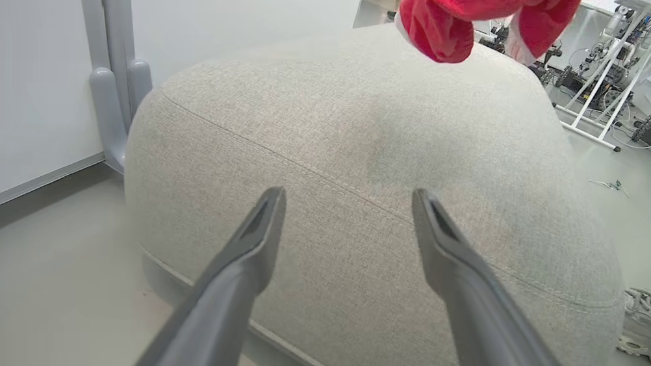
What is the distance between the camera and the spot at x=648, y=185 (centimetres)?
154.7 centimetres, roughly.

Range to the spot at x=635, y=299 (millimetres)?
I'd estimate 608 millimetres.

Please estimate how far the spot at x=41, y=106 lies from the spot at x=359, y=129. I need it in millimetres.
Straight line: 485 millimetres.

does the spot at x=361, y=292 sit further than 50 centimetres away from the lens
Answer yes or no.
No.

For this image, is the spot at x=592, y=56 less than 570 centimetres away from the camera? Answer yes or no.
Yes.

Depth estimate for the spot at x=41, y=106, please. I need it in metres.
0.471 metres, roughly.

